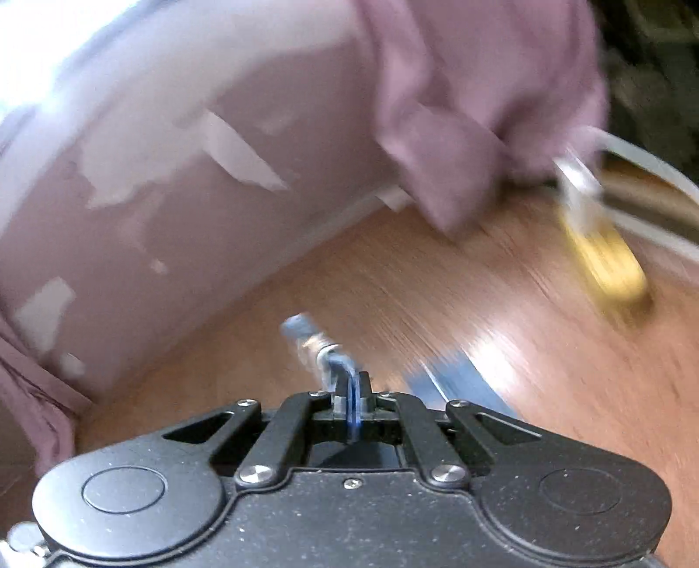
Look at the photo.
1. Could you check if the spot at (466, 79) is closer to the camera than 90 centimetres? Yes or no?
Yes.
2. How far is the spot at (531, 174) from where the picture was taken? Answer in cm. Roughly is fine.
Roughly 37 centimetres.
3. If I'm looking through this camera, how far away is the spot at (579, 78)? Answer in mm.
Roughly 283 millimetres.
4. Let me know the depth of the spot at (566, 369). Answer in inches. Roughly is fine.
Roughly 8 inches.
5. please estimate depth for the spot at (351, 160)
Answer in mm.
Roughly 572 millimetres.
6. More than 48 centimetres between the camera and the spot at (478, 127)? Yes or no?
No.
